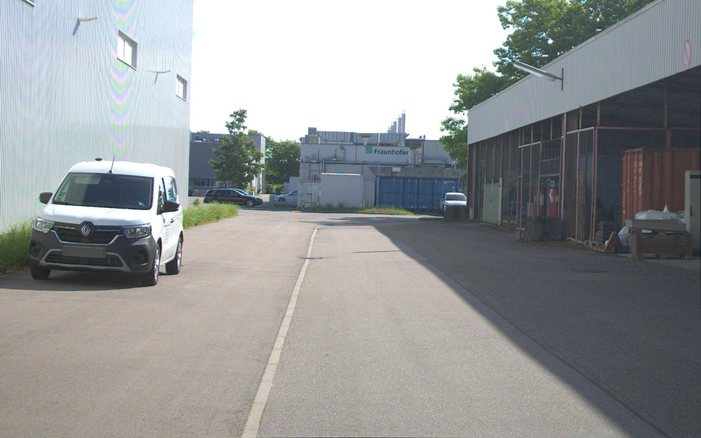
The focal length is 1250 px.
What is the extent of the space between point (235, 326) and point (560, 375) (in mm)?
4613

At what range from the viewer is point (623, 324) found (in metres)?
14.2

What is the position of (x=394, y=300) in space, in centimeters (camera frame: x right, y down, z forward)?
(65, 120, 1759)

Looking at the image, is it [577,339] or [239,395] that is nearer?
[239,395]

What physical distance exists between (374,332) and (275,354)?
1.99 m

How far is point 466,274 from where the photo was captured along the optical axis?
22.2m

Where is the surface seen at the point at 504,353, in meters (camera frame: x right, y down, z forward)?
(1.46, 1.29, 11.69)

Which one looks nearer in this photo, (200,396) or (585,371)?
(200,396)

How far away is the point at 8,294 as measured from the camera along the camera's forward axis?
15784 millimetres

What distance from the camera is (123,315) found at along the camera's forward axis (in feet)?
46.7

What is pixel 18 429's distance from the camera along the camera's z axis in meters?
7.73

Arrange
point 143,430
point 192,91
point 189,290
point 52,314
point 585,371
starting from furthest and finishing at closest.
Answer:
point 192,91 → point 189,290 → point 52,314 → point 585,371 → point 143,430

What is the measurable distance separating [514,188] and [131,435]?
46.9 metres

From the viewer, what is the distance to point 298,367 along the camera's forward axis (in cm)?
1104

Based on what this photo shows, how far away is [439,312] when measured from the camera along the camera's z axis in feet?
51.4

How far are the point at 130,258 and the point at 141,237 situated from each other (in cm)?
35

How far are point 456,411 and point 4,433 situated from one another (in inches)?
120

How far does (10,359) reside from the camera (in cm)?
1054

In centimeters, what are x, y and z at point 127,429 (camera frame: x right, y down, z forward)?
(-140, 136, 798)

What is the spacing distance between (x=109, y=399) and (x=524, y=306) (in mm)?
8430

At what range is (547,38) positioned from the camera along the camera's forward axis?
6751cm

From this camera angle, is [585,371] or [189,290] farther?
[189,290]

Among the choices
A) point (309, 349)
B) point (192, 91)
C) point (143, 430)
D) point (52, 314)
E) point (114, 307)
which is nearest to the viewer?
point (143, 430)
